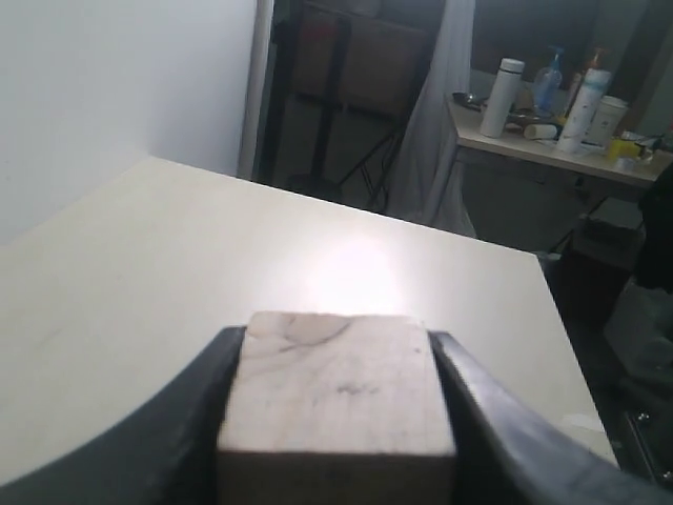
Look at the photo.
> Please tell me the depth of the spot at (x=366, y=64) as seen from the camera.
3.41 meters
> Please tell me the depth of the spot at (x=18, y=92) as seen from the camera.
0.57 meters
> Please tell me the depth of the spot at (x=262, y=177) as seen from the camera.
2.07 meters
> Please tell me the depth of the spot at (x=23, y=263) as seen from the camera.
0.59 meters
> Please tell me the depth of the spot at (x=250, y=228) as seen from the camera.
0.77 meters
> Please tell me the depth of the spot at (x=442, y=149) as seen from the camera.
2.03 meters
